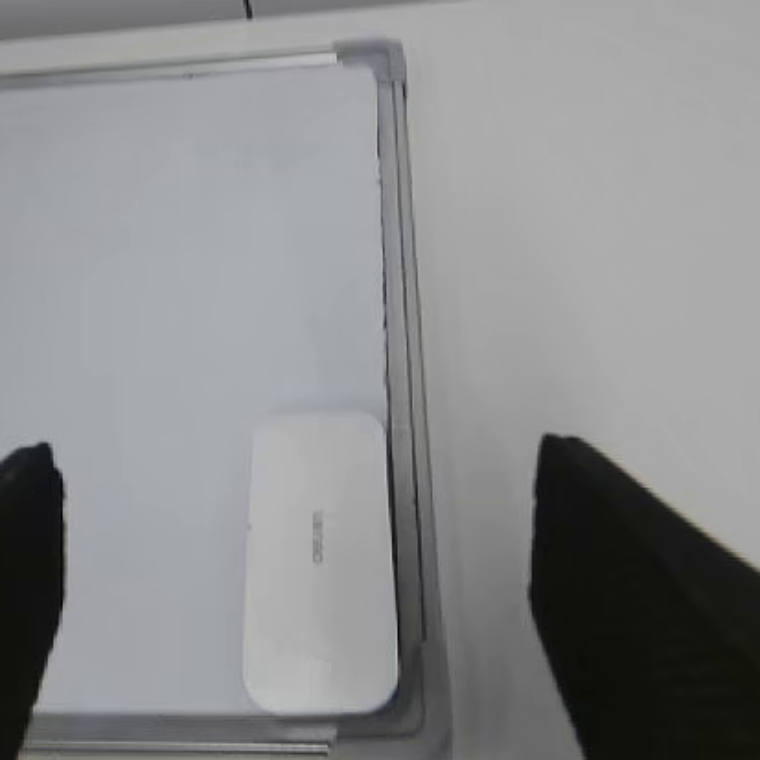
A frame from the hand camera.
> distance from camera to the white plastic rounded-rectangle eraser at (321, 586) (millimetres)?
374 millimetres
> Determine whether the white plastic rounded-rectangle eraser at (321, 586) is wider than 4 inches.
No
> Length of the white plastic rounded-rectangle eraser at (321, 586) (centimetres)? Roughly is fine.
13 centimetres
